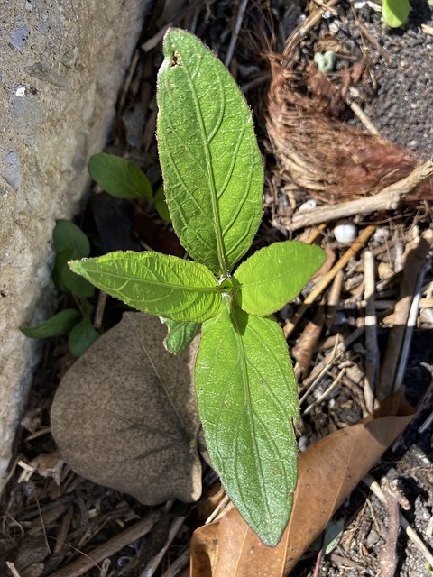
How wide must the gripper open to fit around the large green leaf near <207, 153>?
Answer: Around 2.6 centimeters.
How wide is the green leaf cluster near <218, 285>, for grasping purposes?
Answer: Around 6.5 centimeters.
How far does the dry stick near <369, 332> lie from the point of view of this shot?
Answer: Around 30.5 centimeters.
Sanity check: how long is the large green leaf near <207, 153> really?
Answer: Around 6.4 centimeters.
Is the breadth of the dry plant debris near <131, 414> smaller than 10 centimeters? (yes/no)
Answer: Yes.
